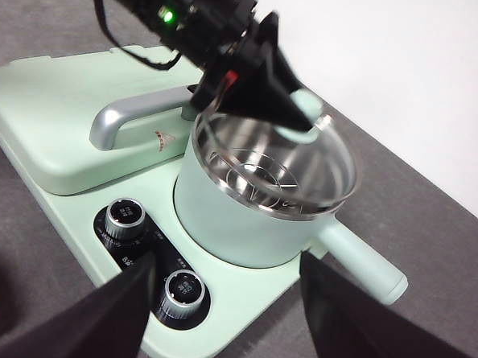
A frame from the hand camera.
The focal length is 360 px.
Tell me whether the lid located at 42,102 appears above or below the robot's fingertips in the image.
The lid located at 42,102 appears above the robot's fingertips in the image.

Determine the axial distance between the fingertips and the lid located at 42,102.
About 254 millimetres along the axis.

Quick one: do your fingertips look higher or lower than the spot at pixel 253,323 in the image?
The fingertips are higher in the image.

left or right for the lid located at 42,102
Left, I think.

